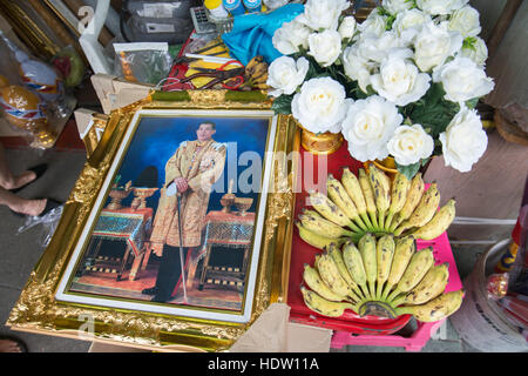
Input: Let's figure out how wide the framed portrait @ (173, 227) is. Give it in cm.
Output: 48 centimetres
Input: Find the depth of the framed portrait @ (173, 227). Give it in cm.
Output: 74 centimetres
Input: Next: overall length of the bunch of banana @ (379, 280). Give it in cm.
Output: 28 centimetres
